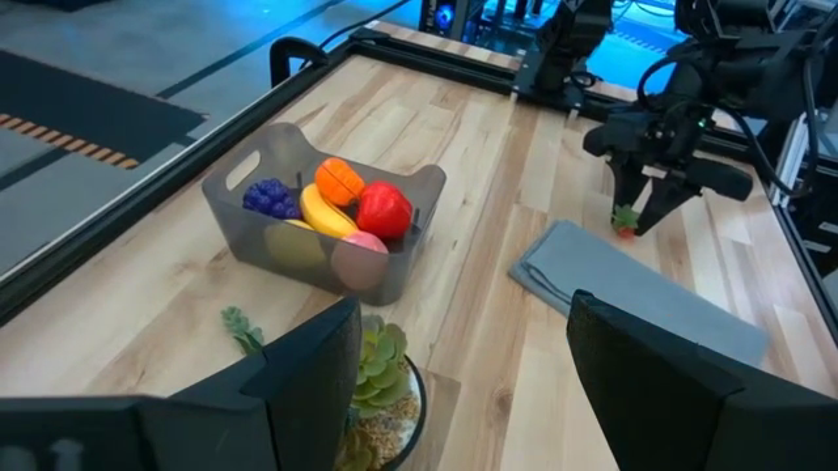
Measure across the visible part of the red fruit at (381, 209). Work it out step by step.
True span ~ 6.0 cm
Endpoints: (358, 198), (411, 224)
Span in the image = sqrt((411 - 358)**2 + (224 - 198)**2) = 59 px
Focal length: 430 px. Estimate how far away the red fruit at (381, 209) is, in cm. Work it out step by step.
Depth = focal length * true span / span in the image = 430 * 6.0 / 59 = 43.7 cm
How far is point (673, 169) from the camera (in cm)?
45.3
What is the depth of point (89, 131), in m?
1.957
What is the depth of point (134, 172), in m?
1.805
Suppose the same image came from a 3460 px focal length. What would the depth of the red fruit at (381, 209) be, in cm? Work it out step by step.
Depth = focal length * true span / span in the image = 3460 * 6.0 / 59 = 351.9 cm
